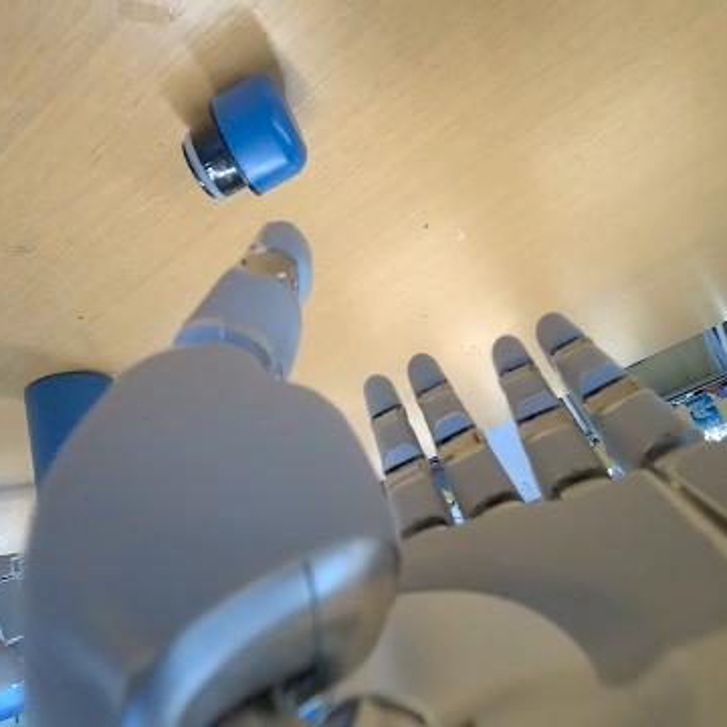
Query: the cap broader than 30 millimeters
Reply YES or NO.
Result: YES
